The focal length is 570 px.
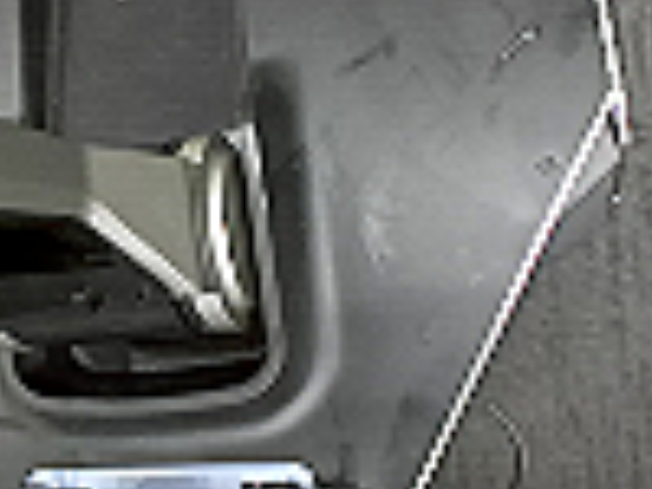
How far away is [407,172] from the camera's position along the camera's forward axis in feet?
1.269

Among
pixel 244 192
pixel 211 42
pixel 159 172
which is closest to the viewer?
pixel 159 172

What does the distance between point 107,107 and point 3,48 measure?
10.1 centimetres

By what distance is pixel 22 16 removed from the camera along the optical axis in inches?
17.75

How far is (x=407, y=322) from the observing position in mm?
379

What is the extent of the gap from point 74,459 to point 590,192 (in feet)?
1.350

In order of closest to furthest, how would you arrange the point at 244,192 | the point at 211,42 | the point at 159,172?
the point at 159,172 < the point at 244,192 < the point at 211,42

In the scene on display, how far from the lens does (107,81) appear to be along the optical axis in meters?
0.460

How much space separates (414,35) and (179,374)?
0.291m

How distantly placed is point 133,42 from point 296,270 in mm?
245

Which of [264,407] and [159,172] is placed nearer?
[159,172]

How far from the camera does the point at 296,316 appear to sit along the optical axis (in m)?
0.389

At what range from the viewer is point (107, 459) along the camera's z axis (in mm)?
404

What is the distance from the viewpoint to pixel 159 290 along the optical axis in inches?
12.16

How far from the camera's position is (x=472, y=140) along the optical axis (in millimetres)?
383

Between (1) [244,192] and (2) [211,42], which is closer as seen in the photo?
(1) [244,192]

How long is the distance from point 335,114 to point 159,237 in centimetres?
16.3

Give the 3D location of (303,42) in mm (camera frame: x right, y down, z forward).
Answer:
(-17, -143, 406)

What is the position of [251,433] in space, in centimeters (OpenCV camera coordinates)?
(-5.2, 13.1, 38.8)

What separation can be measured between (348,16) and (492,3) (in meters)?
0.093

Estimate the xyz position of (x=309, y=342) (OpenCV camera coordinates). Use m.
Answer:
(-0.012, 0.066, 0.387)

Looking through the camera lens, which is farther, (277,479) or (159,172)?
(277,479)

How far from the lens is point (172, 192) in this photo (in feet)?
1.028
